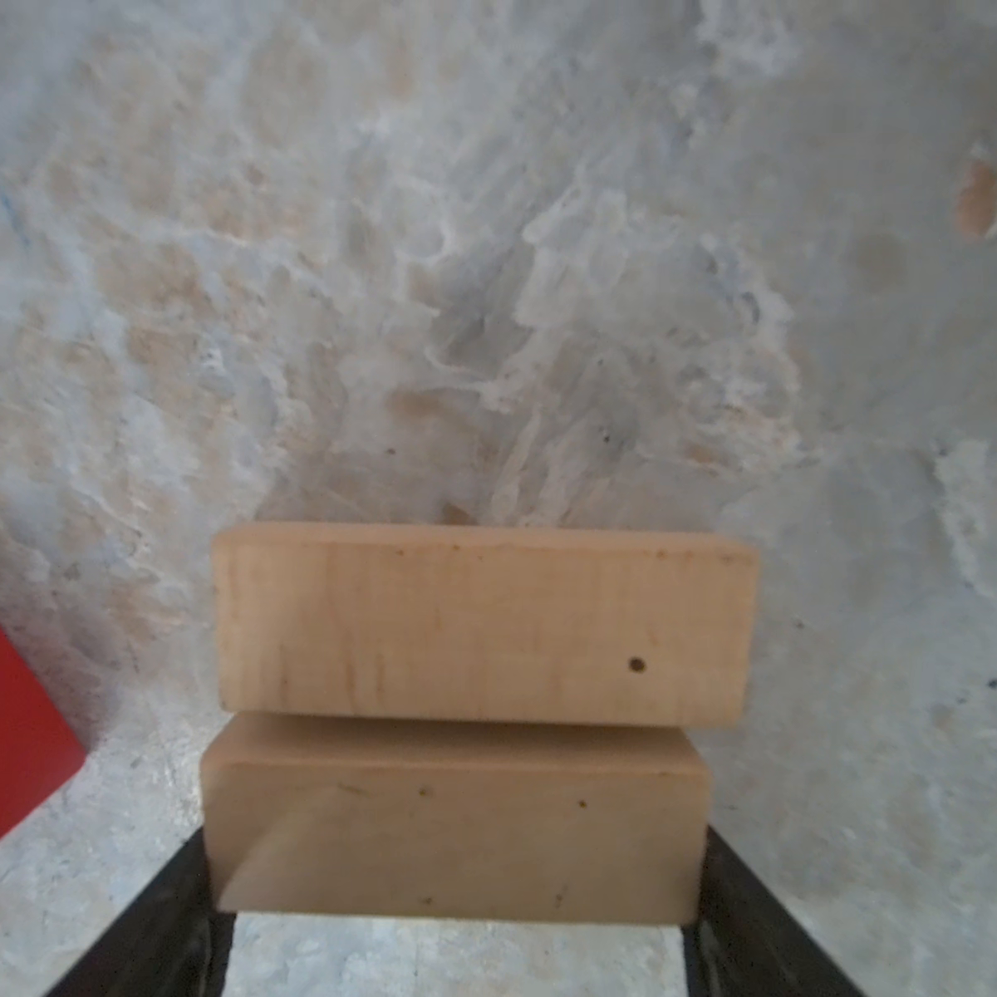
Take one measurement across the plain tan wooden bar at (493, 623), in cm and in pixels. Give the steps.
Actual size ≈ 7.5 cm
Edges: (216, 616), (750, 631)
Apparent size = sqrt((750 - 216)^2 + (631 - 616)^2) = 534 px
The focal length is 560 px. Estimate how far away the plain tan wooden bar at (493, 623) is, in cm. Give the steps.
Distance = focal length * actual size / apparent size = 560 * 7.5 / 534 = 7.9 cm
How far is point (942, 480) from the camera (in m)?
0.09
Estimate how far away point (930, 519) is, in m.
0.09
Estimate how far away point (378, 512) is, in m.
0.09
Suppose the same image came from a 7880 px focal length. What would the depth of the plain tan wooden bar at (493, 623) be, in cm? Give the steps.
Distance = focal length * actual size / apparent size = 7880 * 7.5 / 534 = 110.7 cm
